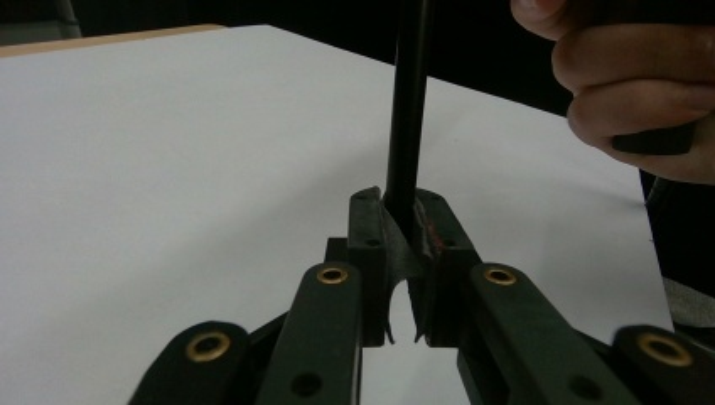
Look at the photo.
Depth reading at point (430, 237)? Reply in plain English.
Point (430, 237) appears at a camera distance of 8.4 cm.
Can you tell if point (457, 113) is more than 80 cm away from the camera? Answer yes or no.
no
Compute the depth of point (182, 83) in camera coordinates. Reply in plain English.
The distance from the camera to point (182, 83) is 32.0 cm.
